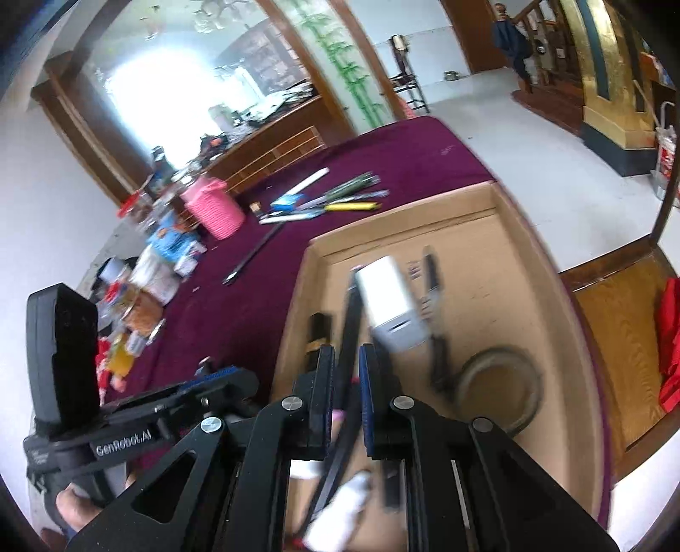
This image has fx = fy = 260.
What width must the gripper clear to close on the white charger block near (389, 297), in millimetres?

33

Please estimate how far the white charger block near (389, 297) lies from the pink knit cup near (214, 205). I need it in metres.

0.440

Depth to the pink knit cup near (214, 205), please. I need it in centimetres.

46.1

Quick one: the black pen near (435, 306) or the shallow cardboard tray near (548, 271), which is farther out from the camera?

black pen

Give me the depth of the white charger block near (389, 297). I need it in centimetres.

17.2

